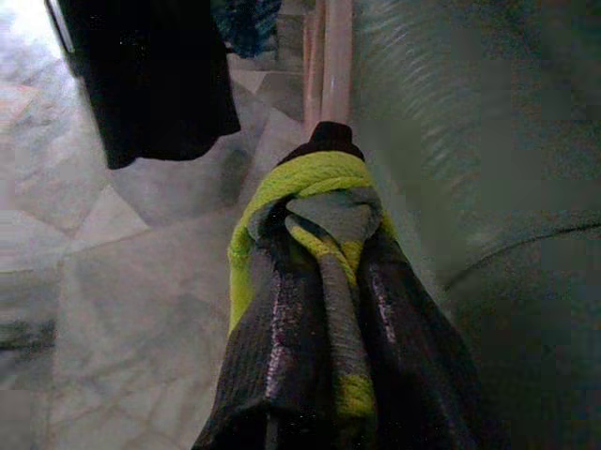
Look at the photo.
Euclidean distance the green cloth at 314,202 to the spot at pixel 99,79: 58cm
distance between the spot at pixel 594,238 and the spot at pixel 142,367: 73cm
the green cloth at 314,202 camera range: 7cm
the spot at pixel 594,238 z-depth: 40cm
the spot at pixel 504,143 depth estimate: 45cm
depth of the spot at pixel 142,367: 71cm
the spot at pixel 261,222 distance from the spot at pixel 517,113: 50cm
